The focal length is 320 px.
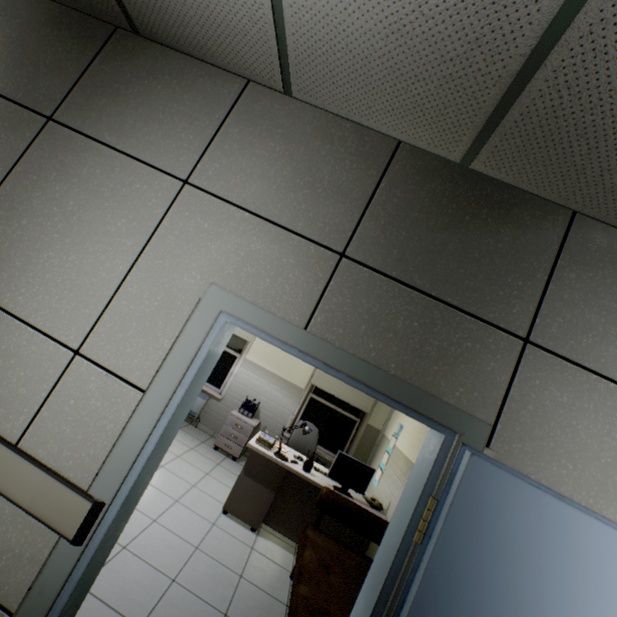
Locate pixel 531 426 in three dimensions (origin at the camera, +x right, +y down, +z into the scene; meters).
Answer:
(0.96, 0.50, 1.38)

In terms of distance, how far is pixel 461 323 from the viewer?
4.86 feet

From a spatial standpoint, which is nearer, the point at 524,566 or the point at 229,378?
the point at 524,566

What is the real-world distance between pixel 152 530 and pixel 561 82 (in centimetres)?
421

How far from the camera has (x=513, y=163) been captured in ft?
4.79

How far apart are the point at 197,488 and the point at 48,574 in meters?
3.14

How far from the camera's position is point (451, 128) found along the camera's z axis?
145 centimetres

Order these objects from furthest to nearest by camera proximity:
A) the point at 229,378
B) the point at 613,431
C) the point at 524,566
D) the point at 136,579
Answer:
the point at 229,378 > the point at 136,579 > the point at 613,431 > the point at 524,566

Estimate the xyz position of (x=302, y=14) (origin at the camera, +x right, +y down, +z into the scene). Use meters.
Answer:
(-0.02, -1.19, 1.29)

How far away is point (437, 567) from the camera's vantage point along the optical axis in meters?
1.20

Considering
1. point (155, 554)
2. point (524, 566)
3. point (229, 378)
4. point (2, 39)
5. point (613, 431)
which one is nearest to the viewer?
point (524, 566)

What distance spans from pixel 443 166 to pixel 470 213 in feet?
0.94

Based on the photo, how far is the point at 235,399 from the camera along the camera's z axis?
20.8ft

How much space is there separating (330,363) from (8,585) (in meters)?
1.64

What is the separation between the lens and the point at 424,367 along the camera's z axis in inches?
57.1

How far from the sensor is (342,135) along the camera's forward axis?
1.70 metres

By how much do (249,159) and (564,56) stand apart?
1314 millimetres

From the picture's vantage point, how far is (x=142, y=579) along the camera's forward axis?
2.52 m

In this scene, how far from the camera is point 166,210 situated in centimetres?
166

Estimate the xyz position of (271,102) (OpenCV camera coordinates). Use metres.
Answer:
(-0.20, -1.14, 1.76)

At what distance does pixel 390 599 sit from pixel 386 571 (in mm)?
85

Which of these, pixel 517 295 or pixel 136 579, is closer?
pixel 517 295

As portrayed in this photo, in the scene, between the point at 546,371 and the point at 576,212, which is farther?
the point at 576,212
